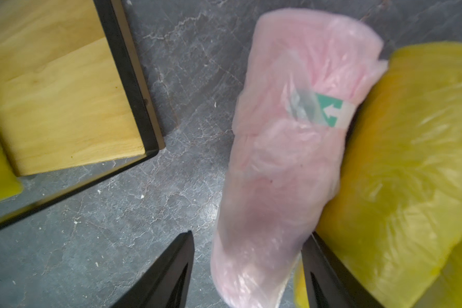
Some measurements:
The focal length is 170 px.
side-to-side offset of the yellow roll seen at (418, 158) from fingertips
It's 2.5 in to the right.
